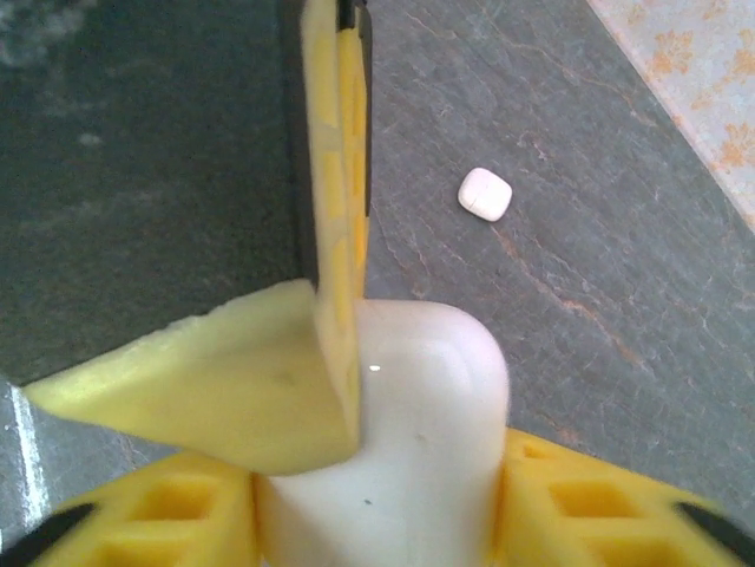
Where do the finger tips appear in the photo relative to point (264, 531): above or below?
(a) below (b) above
b
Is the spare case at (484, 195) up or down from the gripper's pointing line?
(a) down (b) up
a
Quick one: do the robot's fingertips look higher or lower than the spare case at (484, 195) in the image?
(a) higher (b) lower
b
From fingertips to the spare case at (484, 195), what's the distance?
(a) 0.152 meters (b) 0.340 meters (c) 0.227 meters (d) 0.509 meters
b
